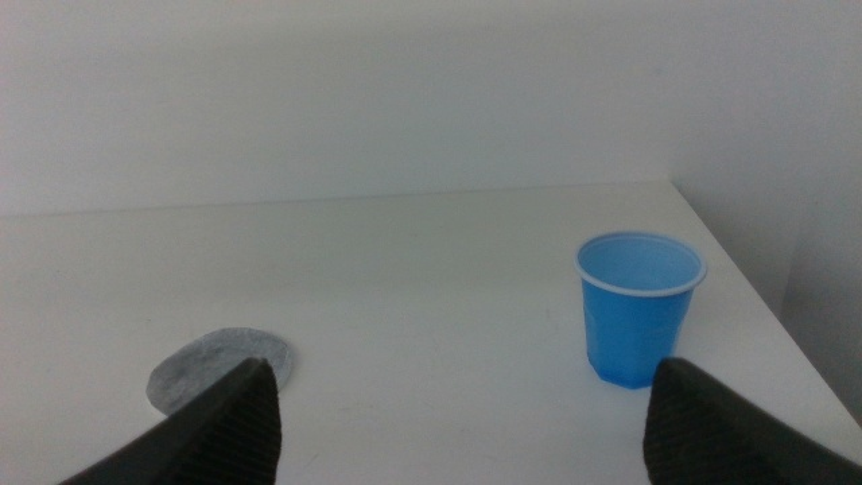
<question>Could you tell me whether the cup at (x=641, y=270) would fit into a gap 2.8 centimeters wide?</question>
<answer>no</answer>
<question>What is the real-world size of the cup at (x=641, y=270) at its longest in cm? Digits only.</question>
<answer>8.8</answer>
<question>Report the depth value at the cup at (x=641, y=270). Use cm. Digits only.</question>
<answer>36.7</answer>
